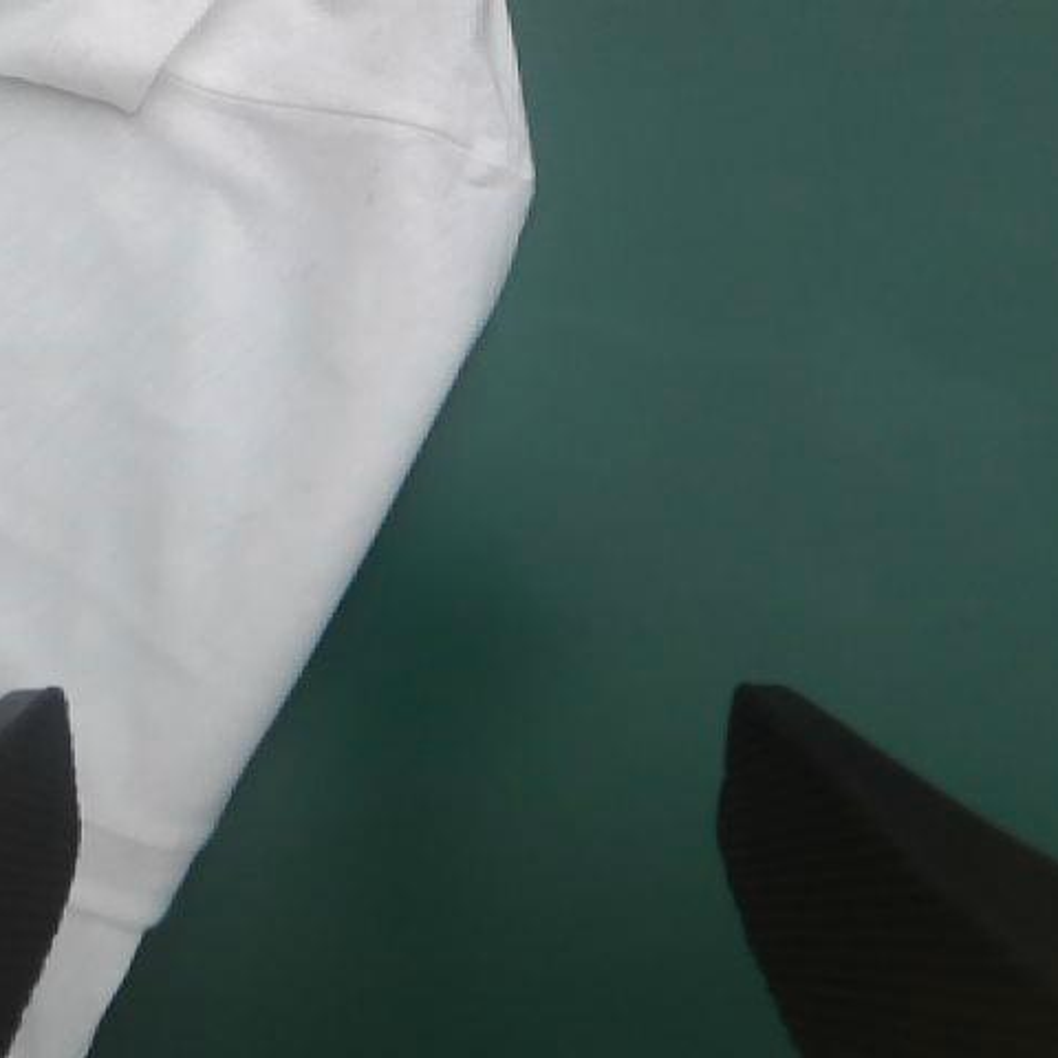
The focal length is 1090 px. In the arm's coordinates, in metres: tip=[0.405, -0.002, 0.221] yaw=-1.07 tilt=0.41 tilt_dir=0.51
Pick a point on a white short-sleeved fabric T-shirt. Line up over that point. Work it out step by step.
White short-sleeved fabric T-shirt: at (84, 307)
Spot straight below the gripper: (383, 639)
Offset right in the image ≈ -0.075 m
Offset up in the image ≈ 0.079 m
Image right, in the arm's axes = (cos(yaw), sin(yaw)) = (cos(-1.07), sin(-1.07)) = (0.480, -0.877)
Image up, in the arm's axes = (-sin(yaw), cos(yaw)) = (0.877, 0.480)
Move = offset right * image right + offset up * image up = -0.075 * (0.480, -0.877) + 0.079 * (0.877, 0.480) = (0.033, 0.104) m
Target = tip + move = (0.405, -0.002) + (0.033, 0.104) = (0.438, 0.102) m
Distance to move = sqrt(0.033^2 + 0.104^2) = 0.109 m
Lined up already (within 0.02 m)? 0.109 >= 0.02, so no
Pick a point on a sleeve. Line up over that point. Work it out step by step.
Sleeve: at (100, 49)
Spot straight below the gripper: (383, 639)
Offset right in the image ≈ -0.074 m
Offset up in the image ≈ 0.143 m
Image right, in the arm's axes = (cos(yaw), sin(yaw)) = (cos(-1.07), sin(-1.07)) = (0.480, -0.877)
Image up, in the arm's axes = (-sin(yaw), cos(yaw)) = (0.877, 0.480)
Move = offset right * image right + offset up * image up = -0.074 * (0.480, -0.877) + 0.143 * (0.877, 0.480) = (0.090, 0.134) m
Target = tip + move = (0.405, -0.002) + (0.090, 0.134) = (0.495, 0.132) m
Distance to move = sqrt(0.090^2 + 0.134^2) = 0.161 m
Lined up already (within 0.02 m)? 0.161 >= 0.02, so no
